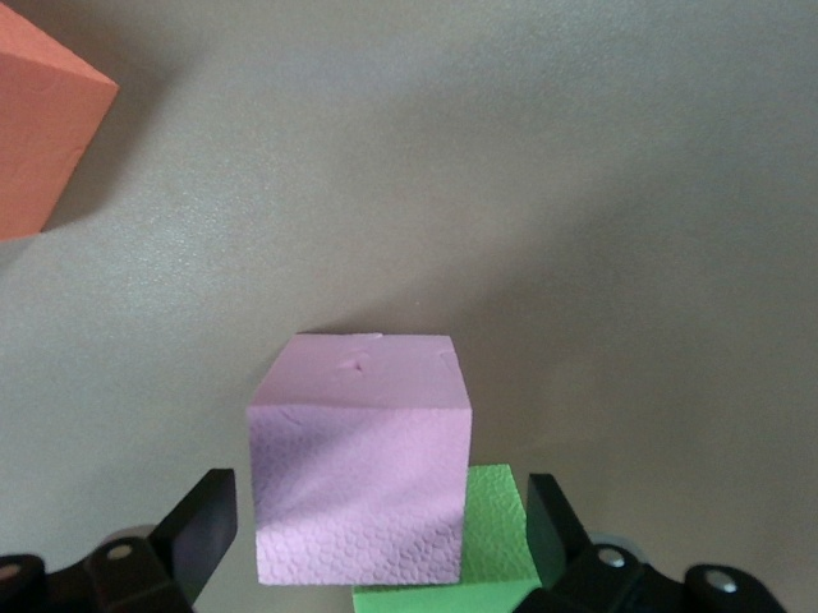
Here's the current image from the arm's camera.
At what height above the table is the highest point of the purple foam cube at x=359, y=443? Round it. about 6cm
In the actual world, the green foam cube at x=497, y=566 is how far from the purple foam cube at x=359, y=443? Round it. about 7cm
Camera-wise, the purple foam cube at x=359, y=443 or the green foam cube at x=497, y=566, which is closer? the purple foam cube
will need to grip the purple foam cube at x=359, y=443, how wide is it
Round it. about 6cm
